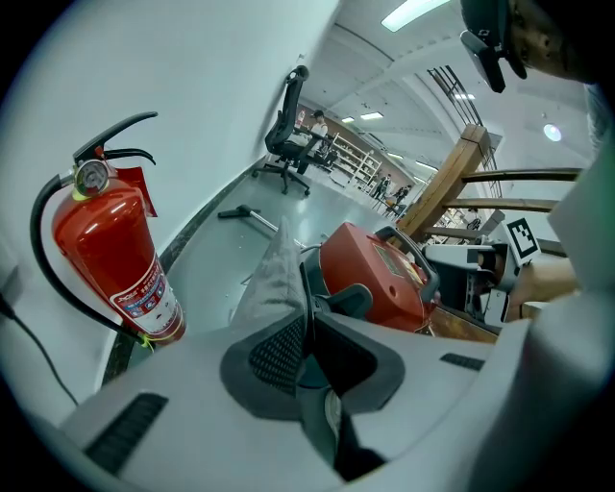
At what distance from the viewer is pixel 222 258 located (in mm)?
549

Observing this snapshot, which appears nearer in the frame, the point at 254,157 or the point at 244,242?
the point at 244,242

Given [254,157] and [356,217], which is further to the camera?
[356,217]

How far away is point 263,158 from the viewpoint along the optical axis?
6.249 feet

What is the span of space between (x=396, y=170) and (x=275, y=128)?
5.605 m

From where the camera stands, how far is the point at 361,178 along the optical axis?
5.170 metres

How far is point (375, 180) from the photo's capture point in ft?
16.857

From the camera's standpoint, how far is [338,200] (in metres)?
2.276

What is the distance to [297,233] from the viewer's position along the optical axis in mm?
962

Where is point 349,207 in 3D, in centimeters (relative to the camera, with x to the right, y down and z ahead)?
(69.5, -59.4, 229.9)

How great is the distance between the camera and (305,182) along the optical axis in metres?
2.143

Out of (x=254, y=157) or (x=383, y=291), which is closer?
(x=383, y=291)

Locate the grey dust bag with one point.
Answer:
[273, 273]

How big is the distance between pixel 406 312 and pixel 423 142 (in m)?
5.574

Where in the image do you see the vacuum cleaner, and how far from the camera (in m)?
(370, 280), 0.143 m

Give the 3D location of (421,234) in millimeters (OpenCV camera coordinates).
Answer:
(795, -56, 854)

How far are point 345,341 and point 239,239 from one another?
69.6cm

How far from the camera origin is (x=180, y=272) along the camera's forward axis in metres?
0.412

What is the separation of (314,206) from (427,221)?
3.488 ft
